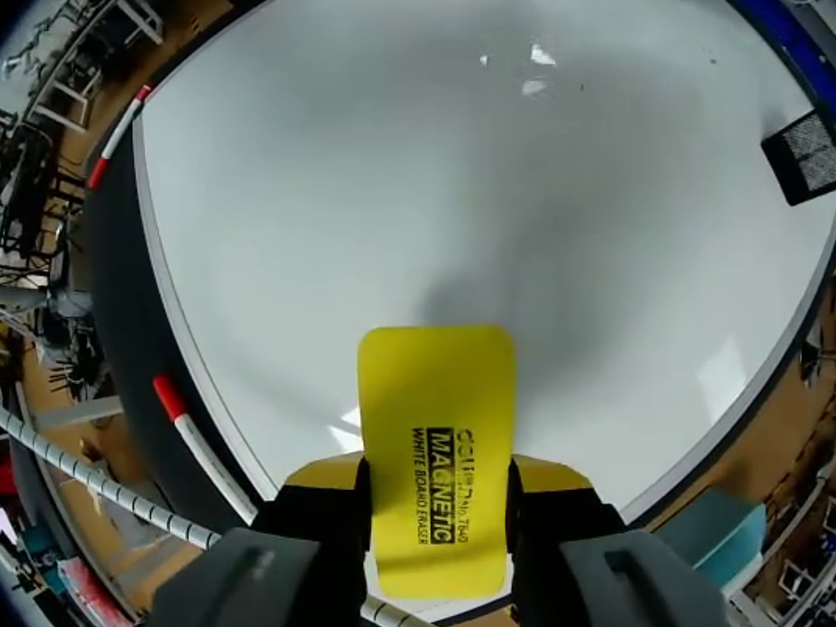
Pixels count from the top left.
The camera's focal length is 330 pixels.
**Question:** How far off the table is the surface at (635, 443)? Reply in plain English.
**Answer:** Its height is 0.0 cm.

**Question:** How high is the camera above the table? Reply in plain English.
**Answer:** It's 17.6 cm up.

